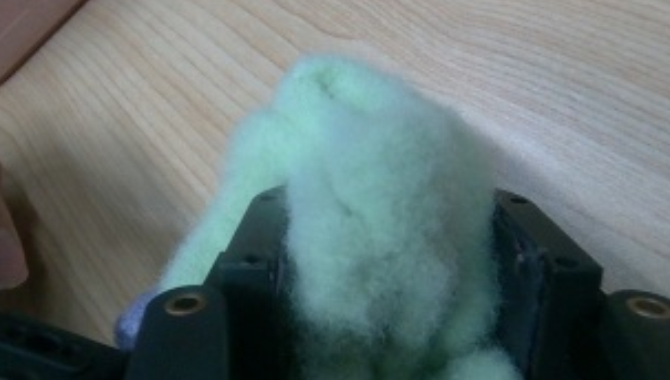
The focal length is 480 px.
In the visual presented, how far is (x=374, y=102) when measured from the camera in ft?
0.296

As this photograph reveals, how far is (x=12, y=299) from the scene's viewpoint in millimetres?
168

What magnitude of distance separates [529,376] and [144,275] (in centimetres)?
11.7

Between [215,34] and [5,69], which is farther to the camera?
[5,69]

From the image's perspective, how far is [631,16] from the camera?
0.399 feet

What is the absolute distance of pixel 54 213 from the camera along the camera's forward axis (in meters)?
0.179

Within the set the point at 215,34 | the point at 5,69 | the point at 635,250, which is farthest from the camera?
the point at 5,69

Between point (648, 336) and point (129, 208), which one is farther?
point (129, 208)

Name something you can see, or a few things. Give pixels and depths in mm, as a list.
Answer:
- cloth (370, 162): 81 mm

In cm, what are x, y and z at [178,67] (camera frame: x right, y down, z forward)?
(-6.0, -4.7, 18.7)

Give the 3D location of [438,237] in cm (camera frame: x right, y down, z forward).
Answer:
(1.7, 0.8, 7.9)

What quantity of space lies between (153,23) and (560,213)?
179mm

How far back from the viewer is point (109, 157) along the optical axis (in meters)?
0.180

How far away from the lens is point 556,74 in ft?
0.404

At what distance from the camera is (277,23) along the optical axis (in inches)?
6.88

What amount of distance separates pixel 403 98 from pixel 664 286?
64 mm

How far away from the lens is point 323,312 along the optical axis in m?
0.074

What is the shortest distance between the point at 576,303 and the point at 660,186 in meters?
0.051
